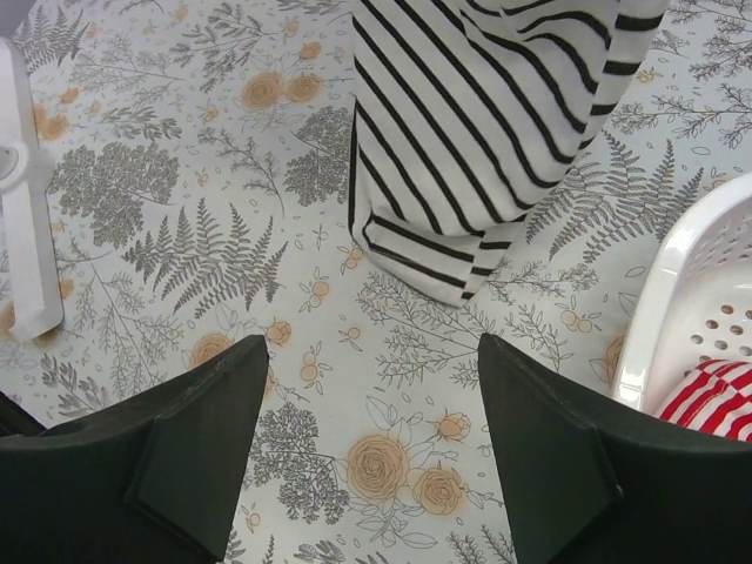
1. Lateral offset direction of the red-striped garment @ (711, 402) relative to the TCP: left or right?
right
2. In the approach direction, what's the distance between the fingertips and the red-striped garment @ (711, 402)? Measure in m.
0.020 m
